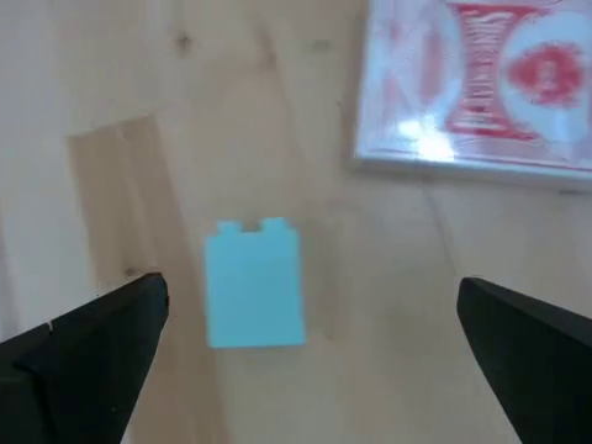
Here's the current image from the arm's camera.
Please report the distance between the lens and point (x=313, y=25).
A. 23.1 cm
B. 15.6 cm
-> B. 15.6 cm
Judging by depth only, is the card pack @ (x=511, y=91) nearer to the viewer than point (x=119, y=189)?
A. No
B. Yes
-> B. Yes
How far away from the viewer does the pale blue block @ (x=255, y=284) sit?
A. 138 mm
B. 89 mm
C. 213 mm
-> A. 138 mm
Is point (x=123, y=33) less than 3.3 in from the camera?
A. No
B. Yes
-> A. No
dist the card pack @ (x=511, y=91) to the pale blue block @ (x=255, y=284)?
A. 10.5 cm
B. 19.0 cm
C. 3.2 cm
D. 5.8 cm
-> A. 10.5 cm
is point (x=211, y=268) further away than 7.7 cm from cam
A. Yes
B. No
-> A. Yes
